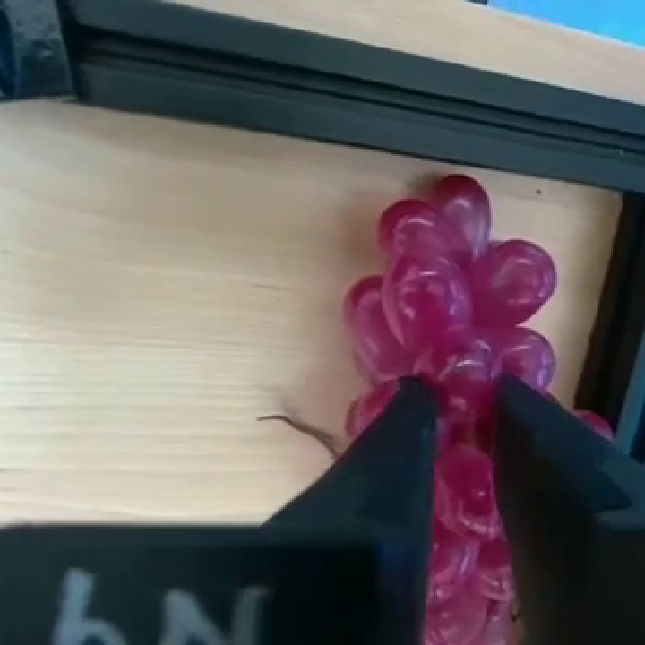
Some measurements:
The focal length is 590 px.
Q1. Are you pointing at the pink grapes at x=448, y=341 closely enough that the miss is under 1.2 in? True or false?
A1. True

